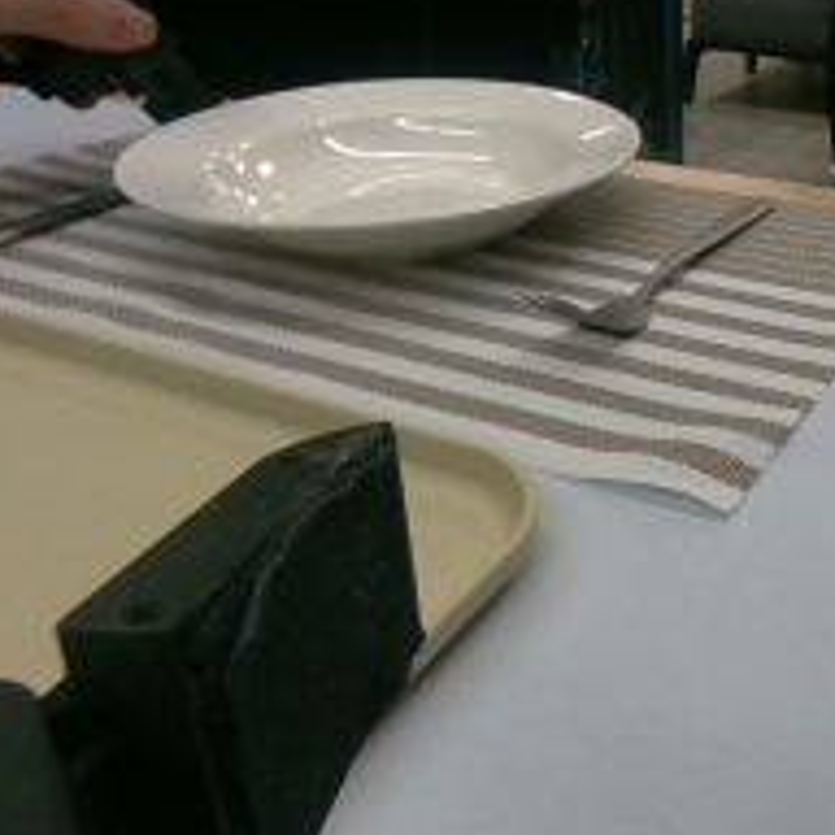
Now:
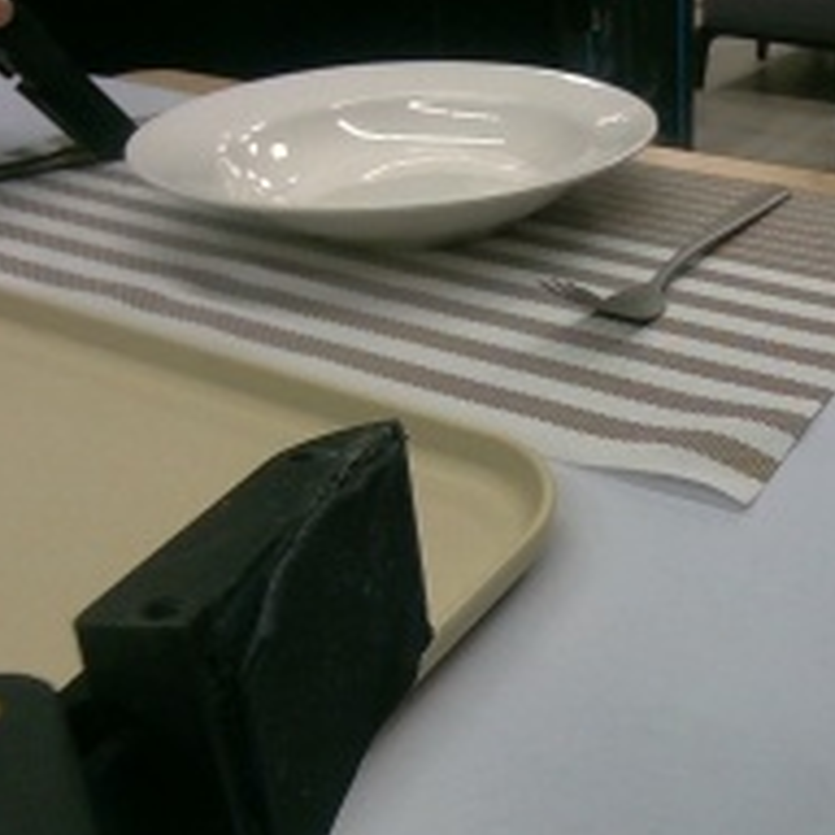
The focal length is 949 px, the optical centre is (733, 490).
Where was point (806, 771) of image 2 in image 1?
[785, 775]
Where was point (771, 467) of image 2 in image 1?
[754, 476]
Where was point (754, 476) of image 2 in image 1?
[736, 484]
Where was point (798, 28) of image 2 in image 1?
[786, 41]
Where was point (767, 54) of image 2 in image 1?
[756, 67]
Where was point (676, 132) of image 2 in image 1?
[666, 146]
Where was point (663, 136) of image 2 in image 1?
[649, 150]
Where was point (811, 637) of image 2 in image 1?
[790, 642]
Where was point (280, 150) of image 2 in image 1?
[267, 167]
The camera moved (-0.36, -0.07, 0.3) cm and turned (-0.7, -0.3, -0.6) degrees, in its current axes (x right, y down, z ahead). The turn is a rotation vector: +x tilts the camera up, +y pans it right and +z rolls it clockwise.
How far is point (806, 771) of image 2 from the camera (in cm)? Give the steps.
Match in image 1: (785, 775)
Lens distortion: small
Corrected for the turn = (785, 775) rotated by (0.7, 0.3, 0.6) degrees = (787, 763)
Parallax in x = 787 - 806 = -19 px
Pixels from centre = 787 - 733 = 54 px
Depth = (focal length * move right - pixels from centre * move ahead) / parallax = (949 * (-0.36) - 54 * 0.3) / (-19) = (-341.64 - 16.2) / (-19) = -357.84 / (-19) = 18.8 cm
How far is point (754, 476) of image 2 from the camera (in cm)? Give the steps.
Match in image 1: (736, 484)
Lens distortion: small
Corrected for the turn = (736, 484) rotated by (0.7, 0.3, 0.6) degrees = (741, 472)
Parallax in x = 741 - 754 = -13 px
Pixels from centre = 741 - 733 = 8 px
Depth = (focal length * move right - pixels from centre * move ahead) / parallax = (949 * (-0.36) - 8 * 0.3) / (-13) = (-341.64 - 2.4) / (-13) = -344.04 / (-13) = 26.5 cm
